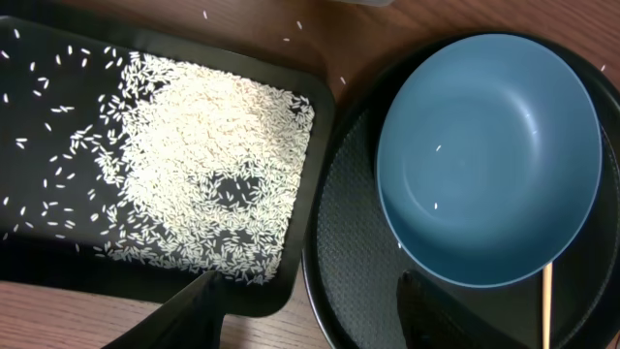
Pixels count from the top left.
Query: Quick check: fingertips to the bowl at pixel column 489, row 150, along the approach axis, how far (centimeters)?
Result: The forward offset of the bowl at pixel column 489, row 150 from the gripper's fingertips along the approach axis is 20.6 centimeters.
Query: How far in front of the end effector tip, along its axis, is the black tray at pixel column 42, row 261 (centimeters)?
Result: Measured along the approach axis, the fingertips are short of the black tray at pixel column 42, row 261 by 11.2 centimeters.
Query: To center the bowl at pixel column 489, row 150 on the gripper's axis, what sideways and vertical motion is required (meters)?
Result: To center the bowl at pixel column 489, row 150 on the tool axis, the gripper moves 0.168 meters to the right and 0.037 meters down.
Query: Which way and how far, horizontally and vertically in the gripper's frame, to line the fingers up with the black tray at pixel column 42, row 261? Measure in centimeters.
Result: To center the black tray at pixel column 42, row 261 on the tool axis, the gripper moves 20.5 centimeters to the left and 9.1 centimeters down.
